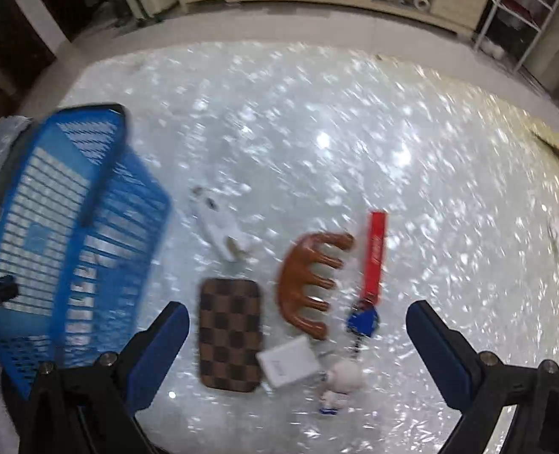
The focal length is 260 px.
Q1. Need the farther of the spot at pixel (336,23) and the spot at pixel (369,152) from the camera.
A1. spot at pixel (336,23)

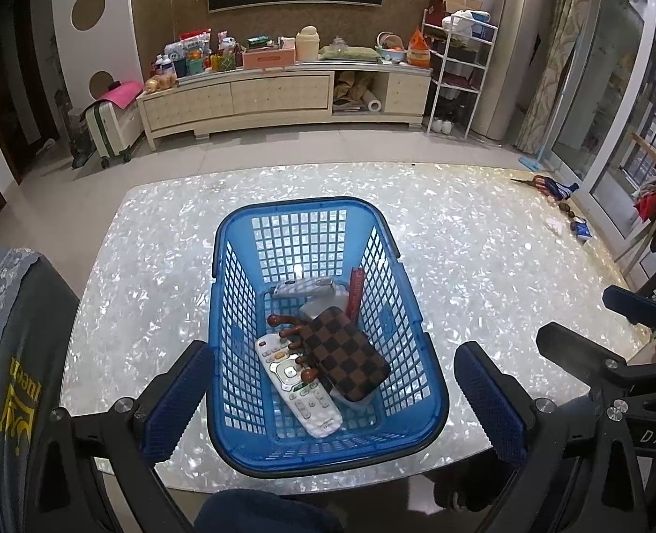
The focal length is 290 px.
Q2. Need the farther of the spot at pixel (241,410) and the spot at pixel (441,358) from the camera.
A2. spot at pixel (441,358)

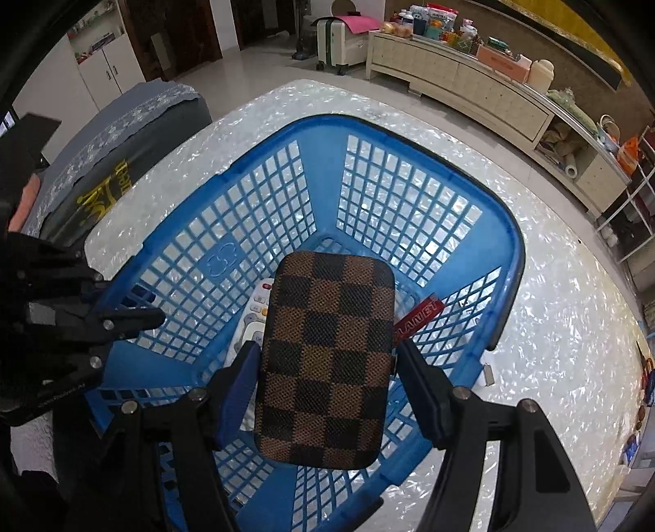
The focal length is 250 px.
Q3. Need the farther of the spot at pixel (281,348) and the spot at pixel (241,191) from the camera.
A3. spot at pixel (241,191)

